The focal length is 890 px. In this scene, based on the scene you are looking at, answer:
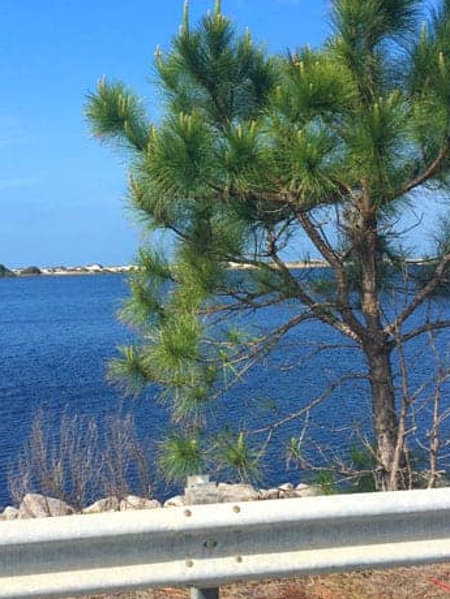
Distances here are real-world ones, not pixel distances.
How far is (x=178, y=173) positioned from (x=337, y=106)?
1174mm

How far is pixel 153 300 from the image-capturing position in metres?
7.04

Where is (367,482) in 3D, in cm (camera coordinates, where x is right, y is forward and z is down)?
(112, 730, 144)

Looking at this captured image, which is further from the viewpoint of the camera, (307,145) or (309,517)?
(307,145)

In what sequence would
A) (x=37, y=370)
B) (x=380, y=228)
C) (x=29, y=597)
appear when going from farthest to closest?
(x=37, y=370) > (x=380, y=228) > (x=29, y=597)

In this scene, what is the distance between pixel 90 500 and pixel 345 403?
7.74m

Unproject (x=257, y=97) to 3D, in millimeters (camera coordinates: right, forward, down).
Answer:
(256, 6834, -1574)

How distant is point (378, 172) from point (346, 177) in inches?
8.7

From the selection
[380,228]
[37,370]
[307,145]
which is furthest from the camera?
[37,370]

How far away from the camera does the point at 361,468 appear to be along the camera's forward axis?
7553 mm

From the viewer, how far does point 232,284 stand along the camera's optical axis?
7.09 metres

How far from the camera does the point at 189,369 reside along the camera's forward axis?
665 centimetres

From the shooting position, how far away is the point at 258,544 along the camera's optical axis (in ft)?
12.5

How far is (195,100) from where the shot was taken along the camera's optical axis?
6.78 metres

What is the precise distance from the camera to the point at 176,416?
6.71 metres

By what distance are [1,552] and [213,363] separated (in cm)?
335

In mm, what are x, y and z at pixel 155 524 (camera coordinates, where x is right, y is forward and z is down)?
(-281, 3659, 900)

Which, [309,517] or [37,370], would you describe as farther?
[37,370]

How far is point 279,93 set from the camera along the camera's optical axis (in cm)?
611

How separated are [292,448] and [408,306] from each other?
4.82 ft

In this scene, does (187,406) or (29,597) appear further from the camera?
(187,406)

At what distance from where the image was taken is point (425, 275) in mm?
7426

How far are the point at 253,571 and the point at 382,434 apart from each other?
3.44 meters
